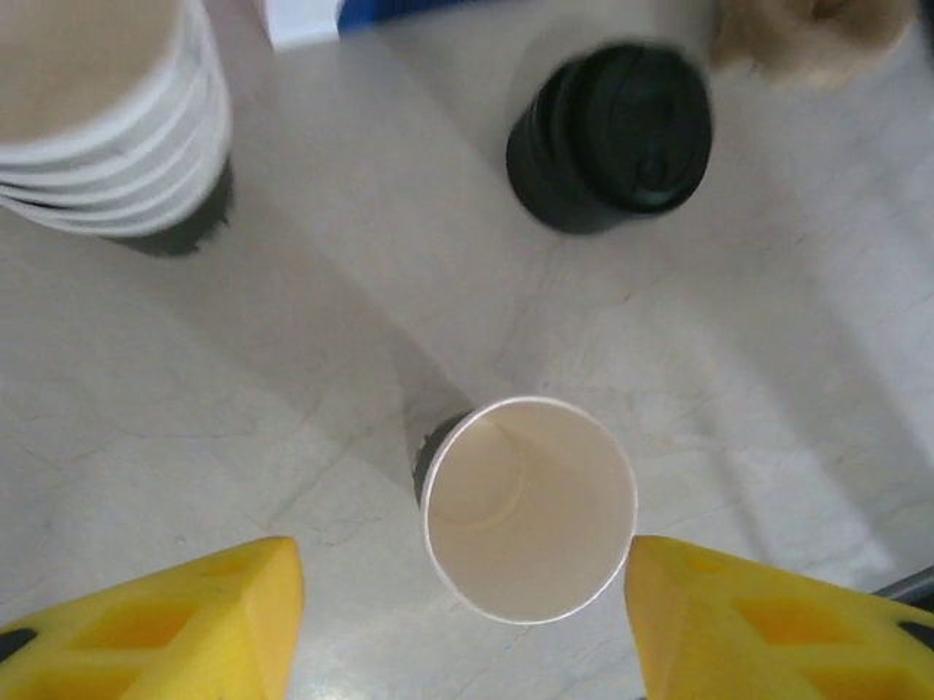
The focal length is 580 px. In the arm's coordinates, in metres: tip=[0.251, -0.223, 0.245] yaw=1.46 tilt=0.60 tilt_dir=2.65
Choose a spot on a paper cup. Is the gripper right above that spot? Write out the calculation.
Paper cup: pixel (523, 481)
Where the gripper would land: (356, 456)
Error right in the picture ≈ 0.093 m
Error up in the picture ≈ -0.017 m
Picture right, in the arm's axes = (cos(yaw), sin(yaw)) = (cos(1.46), sin(1.46)) = (0.111, 0.994)
Picture up, in the arm's axes = (-sin(yaw), cos(yaw)) = (-0.994, 0.111)
Move = error right × picture right + error up × picture up = 0.093 × (0.111, 0.994) + (-0.017) × (-0.994, 0.111) = (0.027, 0.091) m
Target = tip + move = (0.251, -0.223) + (0.027, 0.091) = (0.278, -0.132) m
Length of the move = √(0.027² + 0.091²) = 0.095 m
Lined up (within 0.02 m)? 0.095 ≥ 0.02, so no
